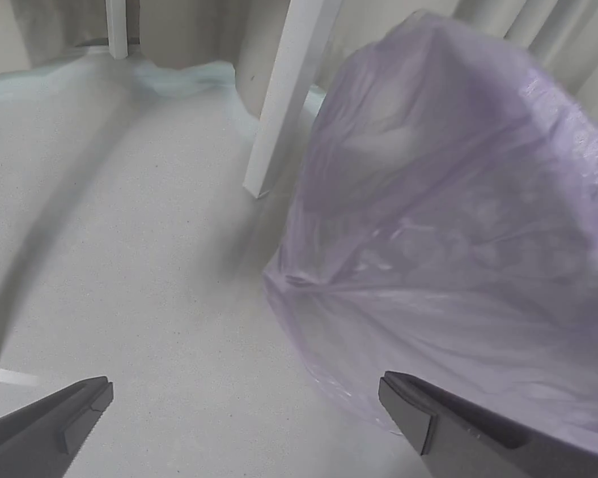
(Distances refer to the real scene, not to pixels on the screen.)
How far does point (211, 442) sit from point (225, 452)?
15mm

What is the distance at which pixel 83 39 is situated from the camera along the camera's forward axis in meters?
0.342

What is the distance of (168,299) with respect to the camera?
0.805 ft

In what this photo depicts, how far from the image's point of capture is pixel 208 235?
0.949ft

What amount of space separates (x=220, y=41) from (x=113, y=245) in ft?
1.144

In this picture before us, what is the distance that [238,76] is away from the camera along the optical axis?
0.375 metres

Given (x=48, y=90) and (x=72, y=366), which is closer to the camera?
(x=72, y=366)

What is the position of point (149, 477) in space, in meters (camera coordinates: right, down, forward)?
(-0.110, 0.194, 0.174)

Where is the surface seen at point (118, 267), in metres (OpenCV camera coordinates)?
(-0.168, 0.028, 0.243)

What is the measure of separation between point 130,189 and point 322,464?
1.104 ft

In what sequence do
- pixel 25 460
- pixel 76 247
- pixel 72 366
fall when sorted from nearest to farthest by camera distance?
1. pixel 25 460
2. pixel 72 366
3. pixel 76 247

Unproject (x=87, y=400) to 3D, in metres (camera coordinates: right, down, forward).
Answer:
(-0.061, 0.050, 0.067)

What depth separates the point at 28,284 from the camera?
8.05 inches

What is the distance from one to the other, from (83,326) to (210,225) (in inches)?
6.26

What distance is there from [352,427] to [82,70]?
61.8 cm

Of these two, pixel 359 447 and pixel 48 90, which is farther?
pixel 48 90

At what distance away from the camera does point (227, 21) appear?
1.190 ft

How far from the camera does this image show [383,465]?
0.239 metres

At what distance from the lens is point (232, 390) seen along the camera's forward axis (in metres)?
0.228

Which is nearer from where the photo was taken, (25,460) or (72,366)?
(25,460)

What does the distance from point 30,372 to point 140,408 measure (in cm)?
10.5

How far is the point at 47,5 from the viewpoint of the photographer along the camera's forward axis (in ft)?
0.819

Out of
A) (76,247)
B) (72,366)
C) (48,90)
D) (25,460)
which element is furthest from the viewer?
(48,90)
